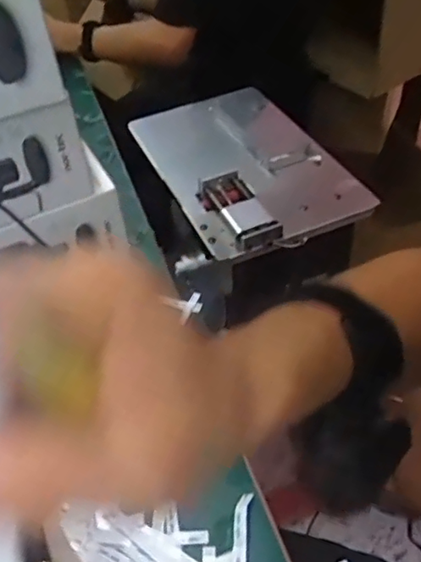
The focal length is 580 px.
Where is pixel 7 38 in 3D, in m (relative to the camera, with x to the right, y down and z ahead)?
(-0.160, -0.191, 0.443)

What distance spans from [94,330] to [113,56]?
3.269 feet

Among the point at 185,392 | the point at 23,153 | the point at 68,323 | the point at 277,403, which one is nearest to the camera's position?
the point at 68,323

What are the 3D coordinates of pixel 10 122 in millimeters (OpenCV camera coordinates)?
(-176, -139, 498)

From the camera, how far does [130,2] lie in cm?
134.5

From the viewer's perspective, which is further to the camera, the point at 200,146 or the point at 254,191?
the point at 200,146

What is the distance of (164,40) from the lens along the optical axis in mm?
984

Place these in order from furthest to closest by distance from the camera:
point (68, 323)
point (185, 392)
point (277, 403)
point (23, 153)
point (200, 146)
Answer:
point (200, 146) → point (23, 153) → point (277, 403) → point (185, 392) → point (68, 323)

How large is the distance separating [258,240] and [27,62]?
297 millimetres

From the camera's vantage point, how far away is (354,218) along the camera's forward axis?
26.81 inches

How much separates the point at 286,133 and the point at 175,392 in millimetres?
669

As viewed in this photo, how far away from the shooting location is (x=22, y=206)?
56.3 cm

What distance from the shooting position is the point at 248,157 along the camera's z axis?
77.1 centimetres

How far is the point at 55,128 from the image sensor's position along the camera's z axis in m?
0.524

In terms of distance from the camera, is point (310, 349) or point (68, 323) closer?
point (68, 323)

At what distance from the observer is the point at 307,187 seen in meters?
0.711

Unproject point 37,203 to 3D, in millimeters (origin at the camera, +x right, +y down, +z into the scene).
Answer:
(-172, -78, 568)

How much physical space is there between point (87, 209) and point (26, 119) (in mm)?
124

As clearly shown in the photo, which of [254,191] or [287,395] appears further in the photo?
[254,191]

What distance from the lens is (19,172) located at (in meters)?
0.539

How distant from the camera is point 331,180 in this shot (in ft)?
2.353

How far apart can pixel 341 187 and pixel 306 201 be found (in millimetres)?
48

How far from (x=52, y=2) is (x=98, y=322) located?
1.114 meters
